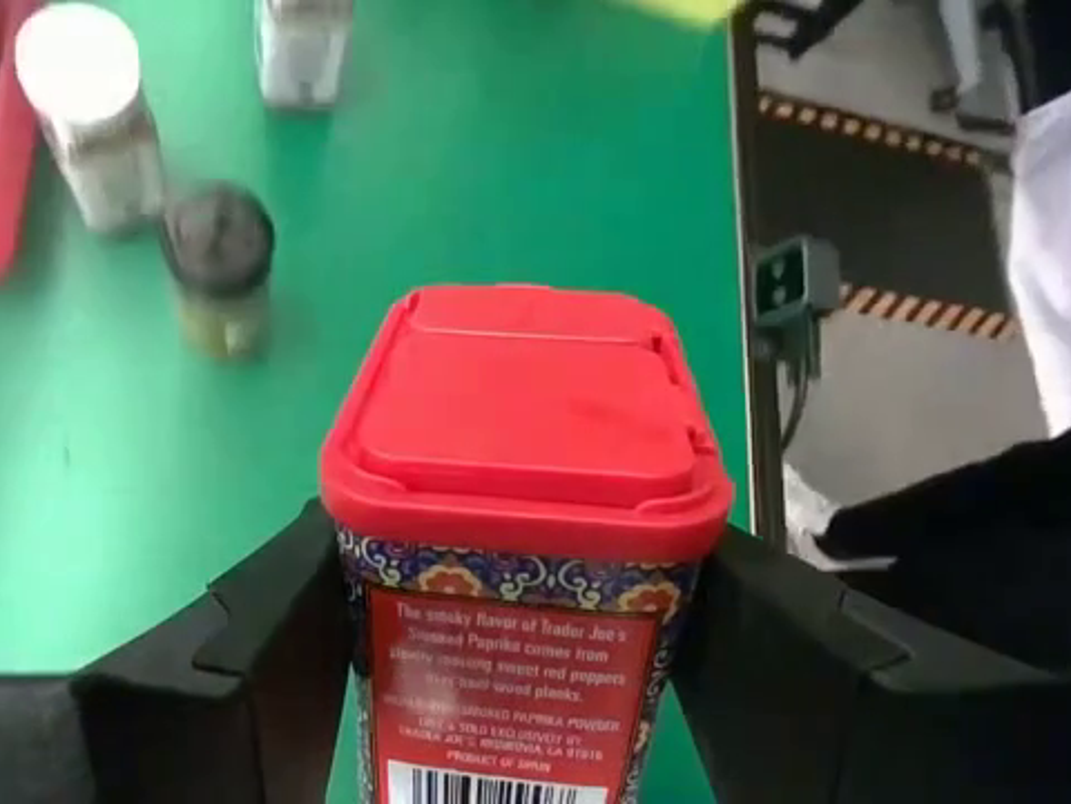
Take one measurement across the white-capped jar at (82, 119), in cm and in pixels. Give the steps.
Actual size ~ 4.3 cm
Opposite edges: (45, 134), (143, 95)
Apparent size = sqrt((143 - 45)**2 + (134 - 95)**2) = 105 px
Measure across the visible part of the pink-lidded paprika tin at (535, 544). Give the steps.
Actual size ~ 4.0 cm
Opposite edges: (340, 544), (712, 544)
Apparent size = 712 - 340 = 372 px
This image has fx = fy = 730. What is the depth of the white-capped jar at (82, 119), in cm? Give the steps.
Distance = focal length * actual size / apparent size = 730 * 4.3 / 105 = 29.9 cm
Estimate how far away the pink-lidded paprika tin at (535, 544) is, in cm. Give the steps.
Distance = focal length * actual size / apparent size = 730 * 4.0 / 372 = 7.8 cm
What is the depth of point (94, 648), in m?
0.33
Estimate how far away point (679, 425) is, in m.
0.09
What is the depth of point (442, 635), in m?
0.09
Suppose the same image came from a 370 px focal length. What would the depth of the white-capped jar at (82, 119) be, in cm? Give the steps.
Distance = focal length * actual size / apparent size = 370 * 4.3 / 105 = 15.2 cm
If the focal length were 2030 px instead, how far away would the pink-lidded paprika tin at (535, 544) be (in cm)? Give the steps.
Distance = focal length * actual size / apparent size = 2030 * 4.0 / 372 = 21.8 cm
